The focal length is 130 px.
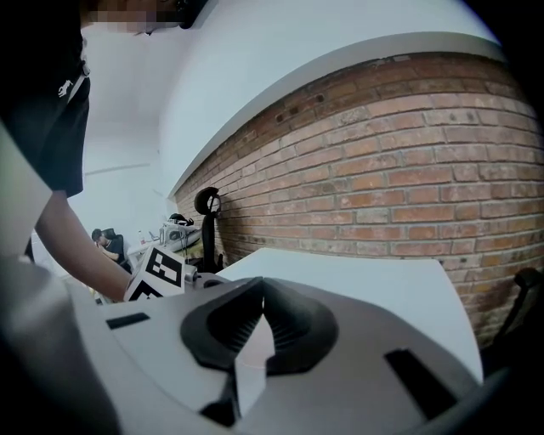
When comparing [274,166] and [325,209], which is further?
[274,166]

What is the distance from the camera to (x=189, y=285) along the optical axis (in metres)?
0.164

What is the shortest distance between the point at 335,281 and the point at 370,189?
12.19 inches

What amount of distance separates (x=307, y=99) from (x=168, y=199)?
2.362m

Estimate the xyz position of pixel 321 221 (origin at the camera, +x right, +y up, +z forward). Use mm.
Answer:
(197, -18, 485)

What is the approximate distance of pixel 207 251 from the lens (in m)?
0.627

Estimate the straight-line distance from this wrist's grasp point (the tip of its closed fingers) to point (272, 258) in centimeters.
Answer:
49.1

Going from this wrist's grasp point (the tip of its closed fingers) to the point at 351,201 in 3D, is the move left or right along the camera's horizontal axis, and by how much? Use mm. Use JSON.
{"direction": "right", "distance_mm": 282}

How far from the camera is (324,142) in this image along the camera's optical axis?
40.8 cm

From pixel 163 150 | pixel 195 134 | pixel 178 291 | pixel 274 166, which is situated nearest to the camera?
pixel 178 291

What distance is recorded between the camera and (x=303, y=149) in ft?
1.514

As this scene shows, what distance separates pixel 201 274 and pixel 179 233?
3.078ft

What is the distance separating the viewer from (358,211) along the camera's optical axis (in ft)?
1.288

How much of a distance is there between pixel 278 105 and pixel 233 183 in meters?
0.504

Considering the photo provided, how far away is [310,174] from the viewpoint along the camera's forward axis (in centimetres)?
47.1

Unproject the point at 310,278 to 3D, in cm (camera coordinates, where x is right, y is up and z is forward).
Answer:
(12.8, -20.1, 38.7)

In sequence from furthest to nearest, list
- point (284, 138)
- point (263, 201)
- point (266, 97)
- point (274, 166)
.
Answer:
point (263, 201), point (274, 166), point (284, 138), point (266, 97)

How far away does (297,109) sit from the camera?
0.426m

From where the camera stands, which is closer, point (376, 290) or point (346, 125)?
point (376, 290)

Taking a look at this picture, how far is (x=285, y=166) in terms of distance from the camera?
1.741ft

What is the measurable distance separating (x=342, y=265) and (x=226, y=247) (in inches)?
34.56

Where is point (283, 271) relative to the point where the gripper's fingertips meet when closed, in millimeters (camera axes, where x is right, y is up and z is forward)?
(52, -152, 355)

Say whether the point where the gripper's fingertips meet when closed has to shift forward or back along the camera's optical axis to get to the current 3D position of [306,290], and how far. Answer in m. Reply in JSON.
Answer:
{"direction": "back", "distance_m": 0.027}

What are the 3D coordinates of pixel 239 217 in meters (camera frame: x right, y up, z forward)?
(-0.206, -0.002, 0.812)

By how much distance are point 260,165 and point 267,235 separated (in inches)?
14.49

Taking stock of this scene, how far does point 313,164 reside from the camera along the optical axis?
0.454 m

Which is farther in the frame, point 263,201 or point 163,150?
point 163,150
